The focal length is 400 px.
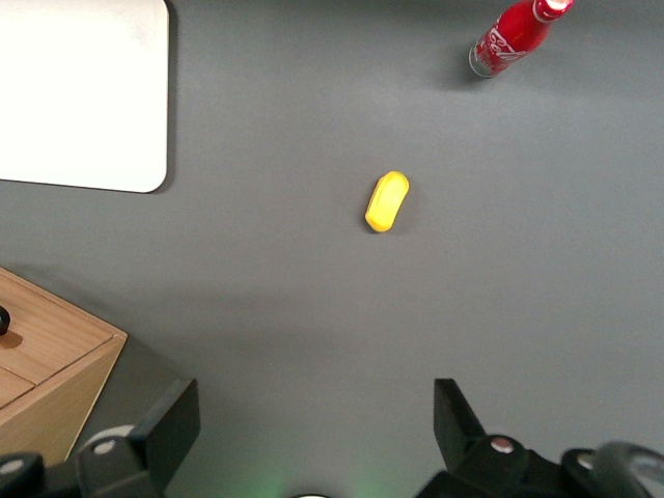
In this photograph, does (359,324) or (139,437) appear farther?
(359,324)

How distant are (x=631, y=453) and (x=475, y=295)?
1.664 ft

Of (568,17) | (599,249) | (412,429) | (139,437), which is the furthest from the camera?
(412,429)

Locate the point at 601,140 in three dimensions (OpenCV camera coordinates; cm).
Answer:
(36.3, -15.0, 54.4)

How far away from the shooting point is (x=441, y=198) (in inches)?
22.08

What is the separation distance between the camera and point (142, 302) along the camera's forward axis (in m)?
0.59

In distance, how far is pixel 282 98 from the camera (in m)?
0.54

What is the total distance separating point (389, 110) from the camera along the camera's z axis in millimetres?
540

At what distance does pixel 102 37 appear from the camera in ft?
1.73

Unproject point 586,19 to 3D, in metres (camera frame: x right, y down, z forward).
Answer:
(0.326, -0.301, 0.516)

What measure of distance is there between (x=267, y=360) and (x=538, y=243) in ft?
1.43

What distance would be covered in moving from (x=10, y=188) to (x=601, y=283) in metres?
0.86

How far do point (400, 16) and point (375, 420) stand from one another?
58.4cm

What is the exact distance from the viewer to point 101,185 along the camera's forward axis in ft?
1.84

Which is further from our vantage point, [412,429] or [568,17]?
[412,429]

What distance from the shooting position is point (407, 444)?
631 mm

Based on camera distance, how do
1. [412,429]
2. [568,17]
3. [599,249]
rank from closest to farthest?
[568,17] → [599,249] → [412,429]

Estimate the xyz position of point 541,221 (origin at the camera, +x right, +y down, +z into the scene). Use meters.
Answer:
(0.290, -0.040, 0.565)

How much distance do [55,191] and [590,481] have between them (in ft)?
2.22

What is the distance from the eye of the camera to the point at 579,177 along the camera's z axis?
55.3 centimetres

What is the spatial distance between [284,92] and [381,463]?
582 mm

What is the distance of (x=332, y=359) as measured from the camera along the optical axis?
607mm

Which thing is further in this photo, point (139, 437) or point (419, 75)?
point (419, 75)
